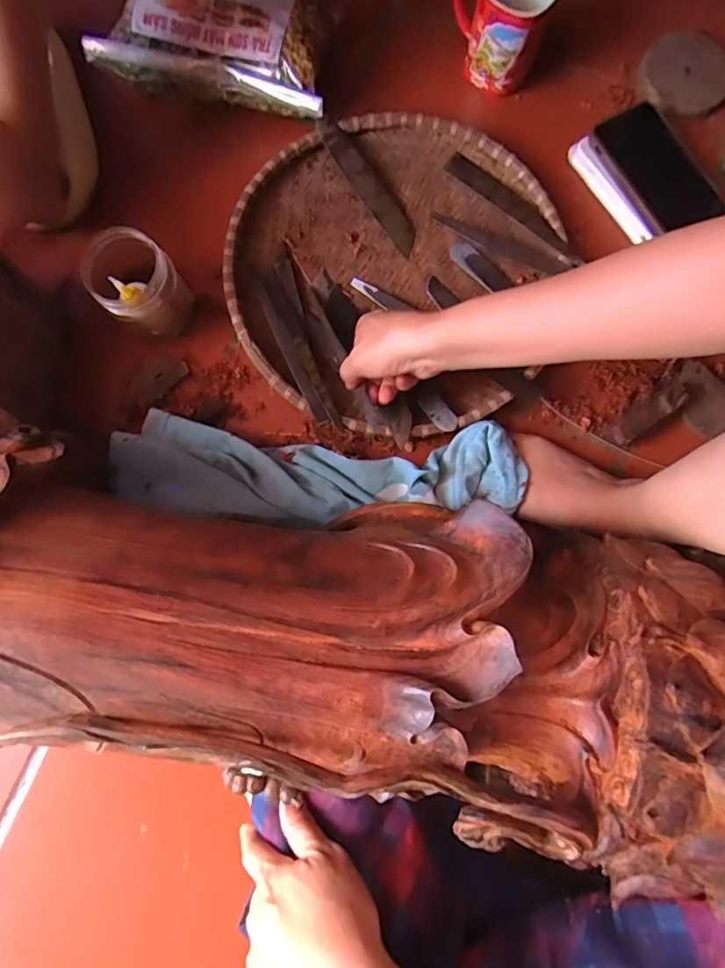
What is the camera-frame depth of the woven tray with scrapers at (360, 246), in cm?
52.1
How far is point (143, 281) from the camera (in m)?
0.450
